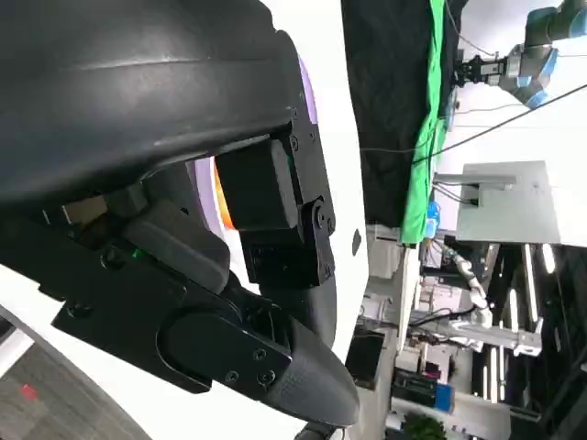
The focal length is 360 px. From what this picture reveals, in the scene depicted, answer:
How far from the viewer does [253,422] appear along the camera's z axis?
14.89 inches

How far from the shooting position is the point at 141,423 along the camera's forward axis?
0.765 feet

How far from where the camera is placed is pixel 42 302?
179 millimetres
